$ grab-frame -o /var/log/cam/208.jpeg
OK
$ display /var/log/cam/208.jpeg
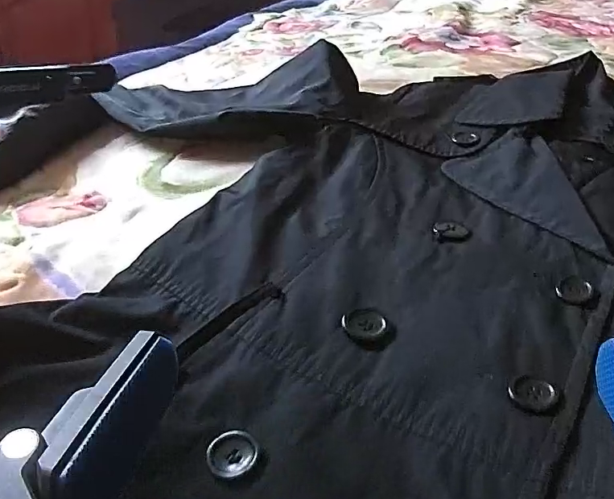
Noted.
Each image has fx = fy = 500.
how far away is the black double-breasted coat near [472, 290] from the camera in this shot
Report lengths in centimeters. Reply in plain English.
The range from the camera to the black double-breasted coat near [472, 290] is 27.1 cm.

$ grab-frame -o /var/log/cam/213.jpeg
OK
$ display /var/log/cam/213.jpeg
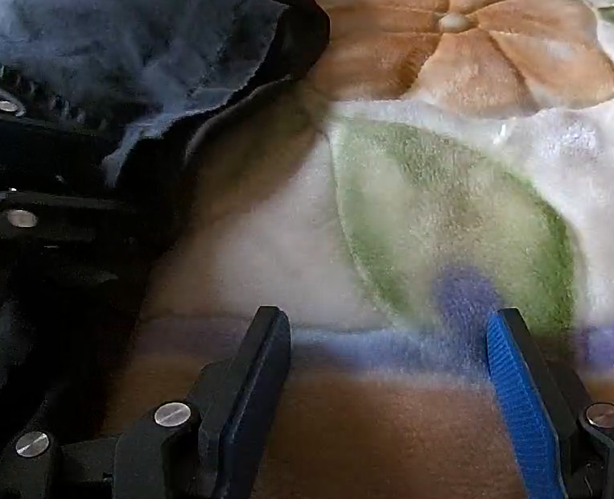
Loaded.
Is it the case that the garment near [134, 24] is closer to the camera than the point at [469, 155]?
nope

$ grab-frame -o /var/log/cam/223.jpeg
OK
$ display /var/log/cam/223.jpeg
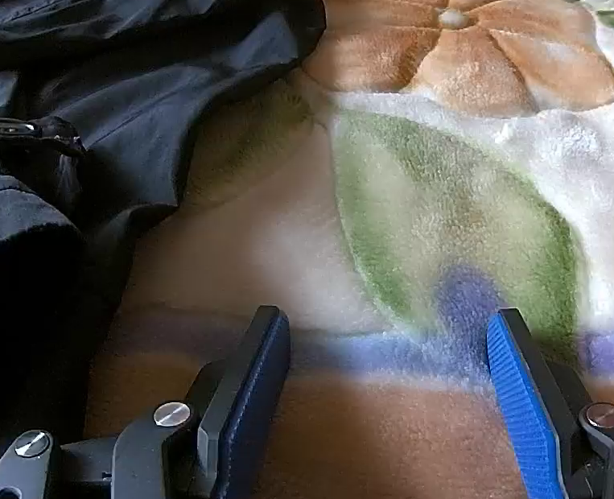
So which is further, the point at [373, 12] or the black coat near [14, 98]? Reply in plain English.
Of the point at [373, 12] and the black coat near [14, 98], the one sitting further away is the point at [373, 12].

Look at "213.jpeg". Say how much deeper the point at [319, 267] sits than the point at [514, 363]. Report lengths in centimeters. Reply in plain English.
The point at [319, 267] is farther from the camera than the point at [514, 363] by 4.9 cm.

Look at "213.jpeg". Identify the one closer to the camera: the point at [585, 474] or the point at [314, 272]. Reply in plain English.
Of the point at [585, 474] and the point at [314, 272], the one in front from the camera's view is the point at [585, 474].

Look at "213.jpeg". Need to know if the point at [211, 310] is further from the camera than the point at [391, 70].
nope

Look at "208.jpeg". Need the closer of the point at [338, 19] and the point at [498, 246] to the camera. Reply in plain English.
Of the point at [338, 19] and the point at [498, 246], the camera is closer to the point at [498, 246].

